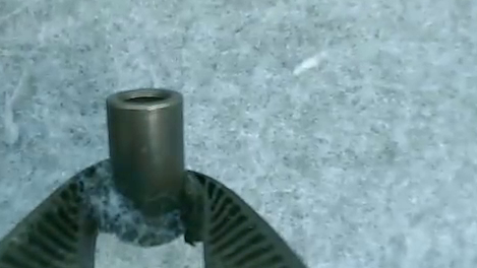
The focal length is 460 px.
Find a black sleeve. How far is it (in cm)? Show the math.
Pixel: (144, 145)
Opposite edges: (109, 154), (183, 150)
Apparent size = sqrt((183 - 109)^2 + (154 - 150)^2) = 74 px
Actual size: about 1.7 cm
Depth = focal length * actual size / apparent size = 460 * 1.7 / 74 = 10.6 cm
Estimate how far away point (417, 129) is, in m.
0.16
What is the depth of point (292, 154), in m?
0.15
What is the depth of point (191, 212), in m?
0.11
